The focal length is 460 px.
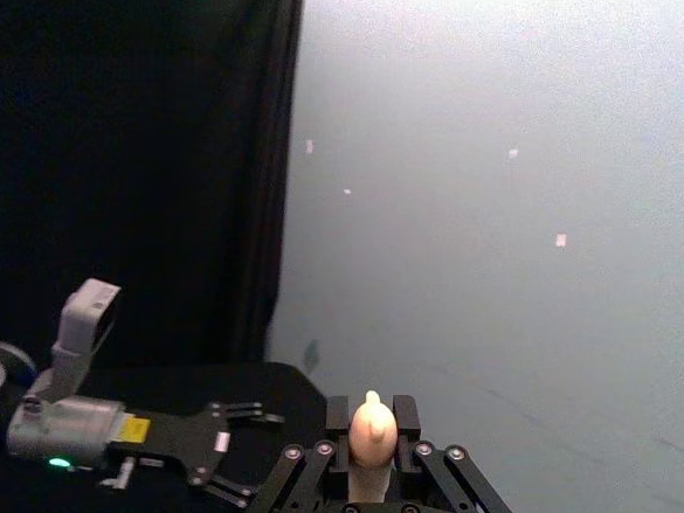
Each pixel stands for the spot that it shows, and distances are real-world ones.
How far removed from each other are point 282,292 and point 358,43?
0.54 meters

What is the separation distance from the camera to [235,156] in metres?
1.01

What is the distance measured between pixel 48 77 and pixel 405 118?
0.62 metres

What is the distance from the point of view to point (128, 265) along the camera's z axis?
92.7 centimetres

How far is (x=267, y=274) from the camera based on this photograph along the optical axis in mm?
1050

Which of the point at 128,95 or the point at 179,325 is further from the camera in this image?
the point at 179,325

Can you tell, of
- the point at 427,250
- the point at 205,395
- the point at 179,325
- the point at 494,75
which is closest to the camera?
the point at 494,75

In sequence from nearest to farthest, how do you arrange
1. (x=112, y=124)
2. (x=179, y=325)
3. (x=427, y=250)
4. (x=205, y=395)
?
(x=427, y=250) < (x=205, y=395) < (x=112, y=124) < (x=179, y=325)

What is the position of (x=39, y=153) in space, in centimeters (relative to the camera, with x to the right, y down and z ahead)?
(-52.8, -18.0, 80.8)

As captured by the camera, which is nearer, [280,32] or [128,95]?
[128,95]

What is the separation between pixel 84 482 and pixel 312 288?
49.0cm

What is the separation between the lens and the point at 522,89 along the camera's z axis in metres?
0.49

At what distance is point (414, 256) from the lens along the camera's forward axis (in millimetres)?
640

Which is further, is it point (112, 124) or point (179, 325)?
point (179, 325)

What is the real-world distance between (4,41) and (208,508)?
790 mm

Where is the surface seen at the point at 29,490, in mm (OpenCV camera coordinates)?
(-347, 261, 509)

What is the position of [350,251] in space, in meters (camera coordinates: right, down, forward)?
(0.014, -0.008, 0.792)

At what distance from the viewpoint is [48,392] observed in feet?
1.20

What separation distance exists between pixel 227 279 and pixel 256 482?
55.0cm

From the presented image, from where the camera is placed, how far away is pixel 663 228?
0.36 meters

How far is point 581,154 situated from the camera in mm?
426

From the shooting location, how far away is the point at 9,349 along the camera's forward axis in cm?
42.3

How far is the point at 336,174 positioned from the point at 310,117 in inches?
7.22
